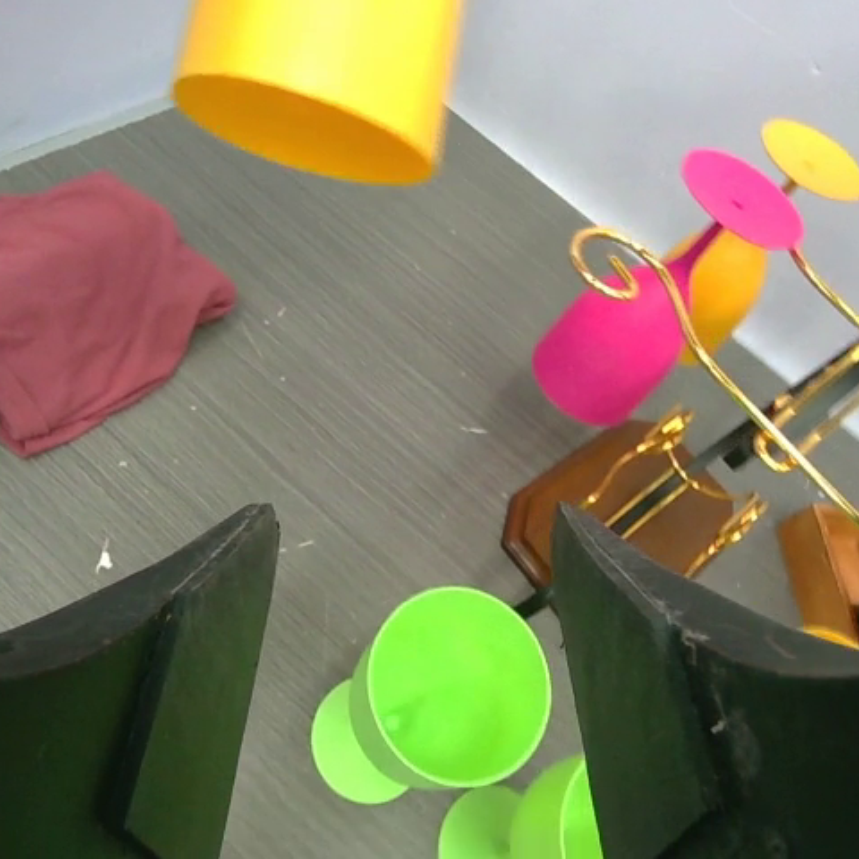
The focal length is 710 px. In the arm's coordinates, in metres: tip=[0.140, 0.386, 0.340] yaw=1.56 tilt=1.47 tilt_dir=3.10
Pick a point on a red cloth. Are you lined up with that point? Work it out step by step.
Red cloth: at (56, 303)
Spot straight below the gripper: (262, 768)
Error right in the image ≈ -0.182 m
Error up in the image ≈ 0.284 m
Image right, in the arm's axes = (cos(yaw), sin(yaw)) = (cos(1.56), sin(1.56)) = (0.011, 1.000)
Image up, in the arm's axes = (-sin(yaw), cos(yaw)) = (-1.000, 0.011)
Move = error right · image right + error up · image up = -0.182 · (0.011, 1.000) + 0.284 · (-1.000, 0.011) = (-0.286, -0.179) m
Goal = tip + move = (0.140, 0.386) + (-0.286, -0.179) = (-0.146, 0.207) m
Length of the move = √((-0.286)² + (-0.179)²) = 0.337 m
Lined up (within 0.02 m)? 0.337 ≥ 0.02, so no
